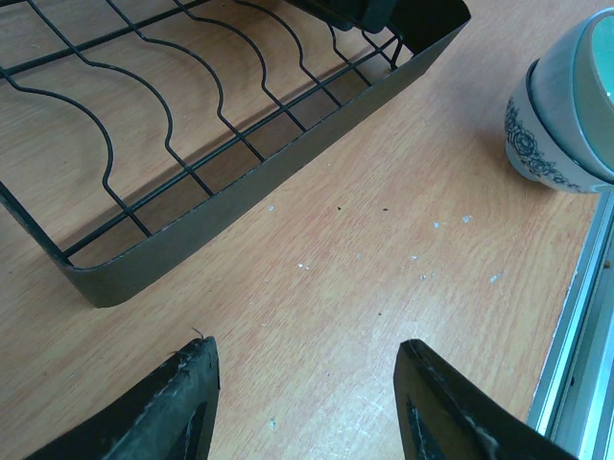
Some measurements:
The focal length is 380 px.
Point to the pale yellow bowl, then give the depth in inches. Not visible.
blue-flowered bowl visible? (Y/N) Y.
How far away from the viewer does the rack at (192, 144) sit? 9 inches.
